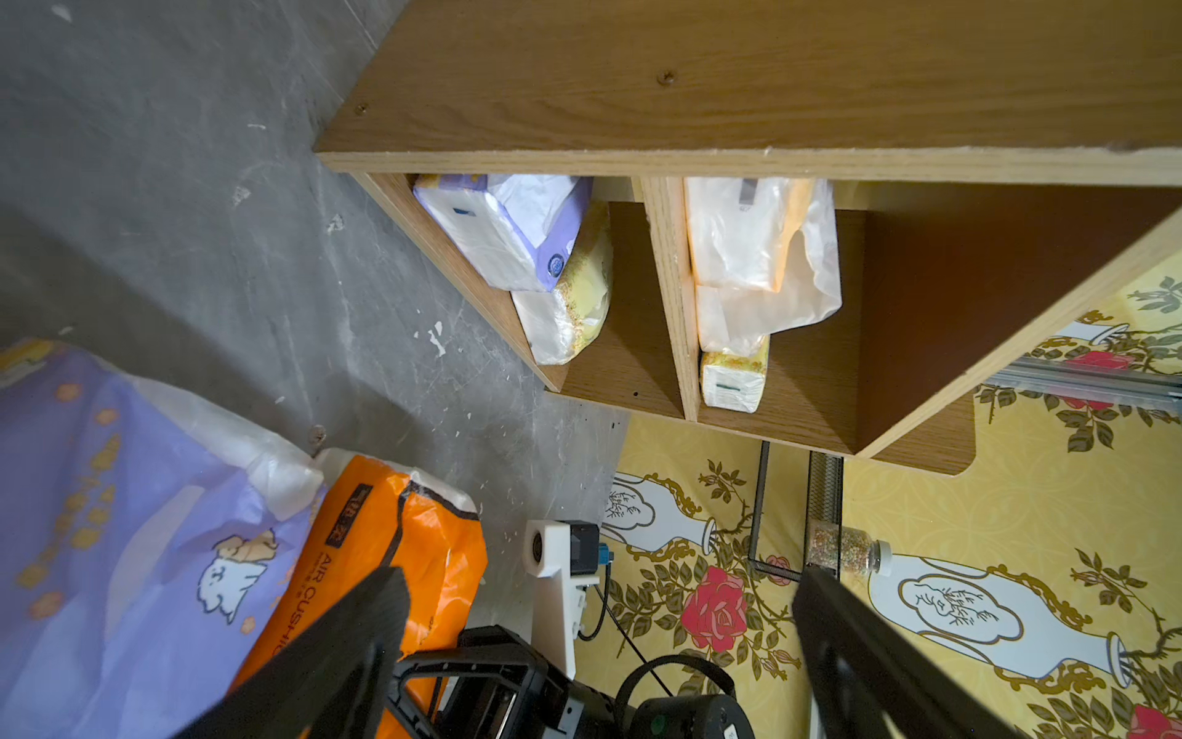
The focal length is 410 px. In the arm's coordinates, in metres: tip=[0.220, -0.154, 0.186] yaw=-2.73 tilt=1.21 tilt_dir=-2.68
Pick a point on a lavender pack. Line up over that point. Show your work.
Lavender pack: at (127, 512)
Going straight down, the gripper lands at: (215, 455)
Error right in the picture: about -0.025 m
Error up in the picture: about 0.001 m
Picture right, in the arm's axes = (cos(yaw), sin(yaw)) = (cos(-2.73), sin(-2.73)) = (-0.916, -0.400)
Picture up, in the arm's axes = (-sin(yaw), cos(yaw)) = (0.400, -0.916)
Move = error right * picture right + error up * picture up = -0.025 * (-0.916, -0.400) + 0.001 * (0.400, -0.916) = (0.023, 0.009) m
Target = tip + move = (0.220, -0.154) + (0.023, 0.009) = (0.243, -0.145) m
Distance to move = sqrt(0.023^2 + 0.009^2) = 0.025 m
Lined up before the move (within 0.02 m)? 0.025 >= 0.02, so no
